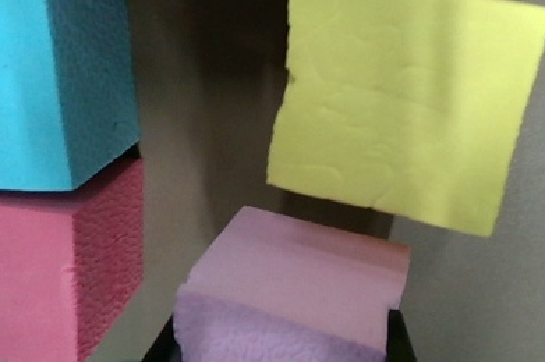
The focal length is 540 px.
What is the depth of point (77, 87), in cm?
16.6
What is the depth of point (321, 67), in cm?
13.6
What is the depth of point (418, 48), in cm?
13.0
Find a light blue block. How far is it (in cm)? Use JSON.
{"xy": [3, 92], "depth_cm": 15.5}
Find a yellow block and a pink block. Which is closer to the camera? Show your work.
Yellow block: pixel (411, 75), depth ≈ 13.2 cm
Pink block: pixel (21, 277), depth ≈ 17.3 cm
Depths: 13.2 < 17.3
Closer: yellow block
